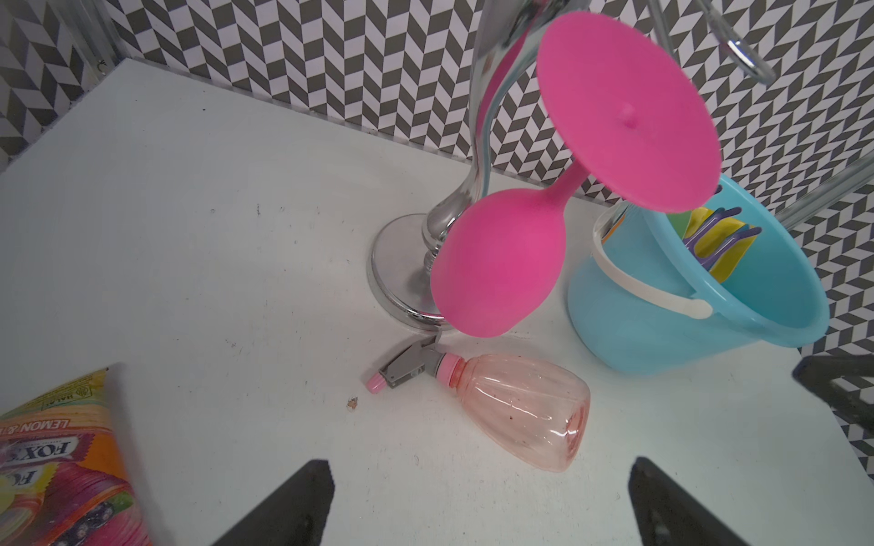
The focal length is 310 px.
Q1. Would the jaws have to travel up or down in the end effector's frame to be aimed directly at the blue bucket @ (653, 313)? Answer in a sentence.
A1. For pointing at the blue bucket @ (653, 313), the required vertical shift in the end effector's frame is down.

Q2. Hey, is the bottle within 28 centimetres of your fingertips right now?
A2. Yes

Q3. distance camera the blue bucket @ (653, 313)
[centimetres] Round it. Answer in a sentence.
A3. From where the picture was taken, the blue bucket is about 30 centimetres away.

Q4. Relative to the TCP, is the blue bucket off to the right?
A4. Yes

